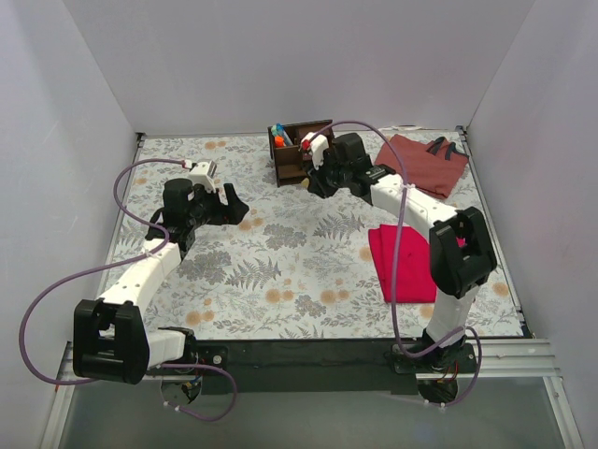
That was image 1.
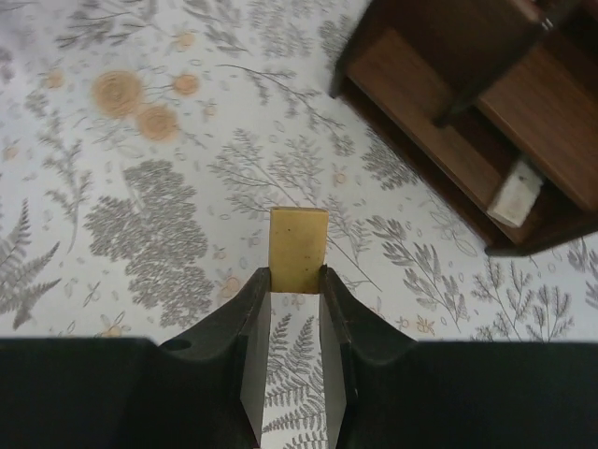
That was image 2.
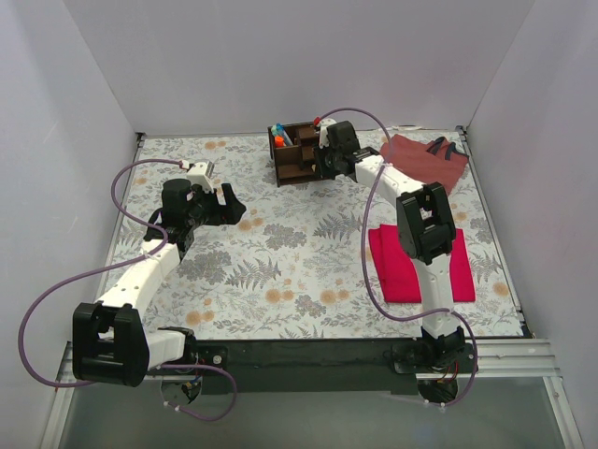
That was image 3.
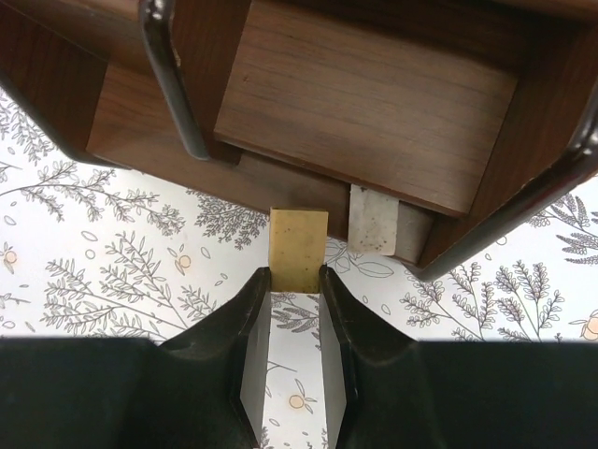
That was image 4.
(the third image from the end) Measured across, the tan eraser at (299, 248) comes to two centimetres.
